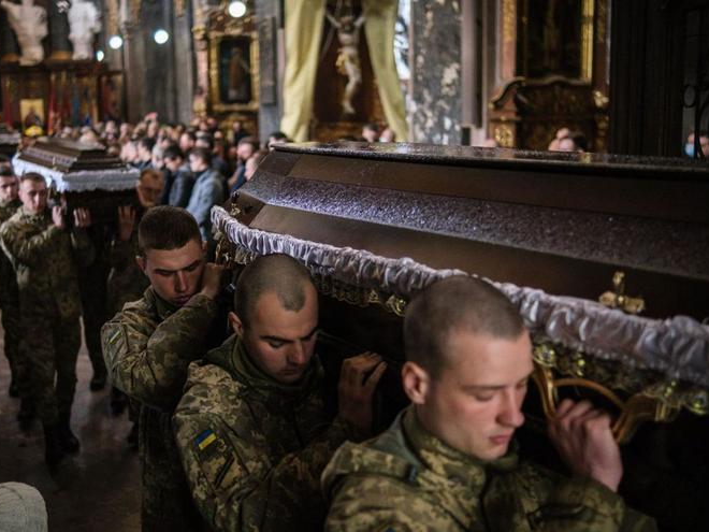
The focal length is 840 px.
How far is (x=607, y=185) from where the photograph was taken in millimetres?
1648

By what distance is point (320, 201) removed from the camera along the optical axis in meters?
2.33

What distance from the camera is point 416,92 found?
8322 millimetres

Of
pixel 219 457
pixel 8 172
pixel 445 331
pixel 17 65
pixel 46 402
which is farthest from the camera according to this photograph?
pixel 17 65

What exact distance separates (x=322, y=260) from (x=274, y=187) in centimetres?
70

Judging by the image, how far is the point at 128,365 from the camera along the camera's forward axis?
2.23 metres

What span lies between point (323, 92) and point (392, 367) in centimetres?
1190

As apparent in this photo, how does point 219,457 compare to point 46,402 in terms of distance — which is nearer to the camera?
point 219,457

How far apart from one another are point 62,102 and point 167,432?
23.5 m

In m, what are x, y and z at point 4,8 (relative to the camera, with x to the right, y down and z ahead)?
(-10.34, -7.63, 24.48)

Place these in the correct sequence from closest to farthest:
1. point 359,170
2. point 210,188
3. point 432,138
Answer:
point 359,170 → point 210,188 → point 432,138

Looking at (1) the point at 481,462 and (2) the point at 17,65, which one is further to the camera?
(2) the point at 17,65

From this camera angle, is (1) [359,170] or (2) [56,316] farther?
(2) [56,316]

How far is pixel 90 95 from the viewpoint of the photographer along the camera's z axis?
23.5 m

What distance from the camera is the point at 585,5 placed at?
295 inches

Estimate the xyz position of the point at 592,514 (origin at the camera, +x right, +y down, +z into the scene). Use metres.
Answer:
(0.34, 0.35, 1.21)

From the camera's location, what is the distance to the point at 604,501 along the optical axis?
48.0 inches

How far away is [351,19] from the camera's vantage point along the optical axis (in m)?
12.0

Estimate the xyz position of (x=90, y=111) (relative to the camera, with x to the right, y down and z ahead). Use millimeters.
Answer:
(-7445, -4369, 23456)

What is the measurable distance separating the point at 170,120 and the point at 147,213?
17.4 meters

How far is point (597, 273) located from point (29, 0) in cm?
2656

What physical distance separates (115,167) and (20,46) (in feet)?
72.4

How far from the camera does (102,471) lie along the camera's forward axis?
4447 mm
